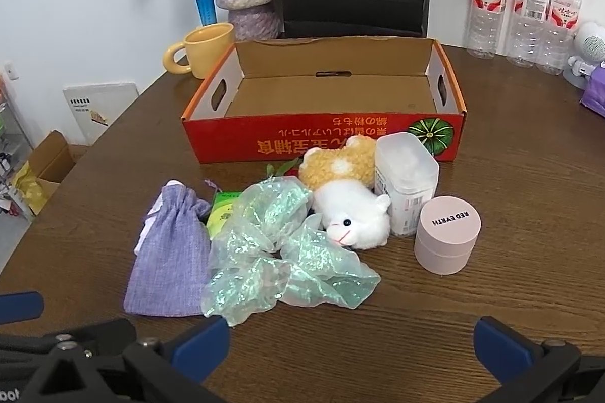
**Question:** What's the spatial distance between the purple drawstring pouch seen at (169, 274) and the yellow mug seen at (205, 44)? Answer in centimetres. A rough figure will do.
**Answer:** Approximately 43 cm.

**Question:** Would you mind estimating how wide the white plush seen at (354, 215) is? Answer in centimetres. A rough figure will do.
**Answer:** Approximately 6 cm.

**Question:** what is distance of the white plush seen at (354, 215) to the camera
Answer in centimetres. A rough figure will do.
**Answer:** Approximately 34 cm.

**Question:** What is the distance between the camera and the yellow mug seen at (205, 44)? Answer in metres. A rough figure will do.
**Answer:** Approximately 0.55 m.

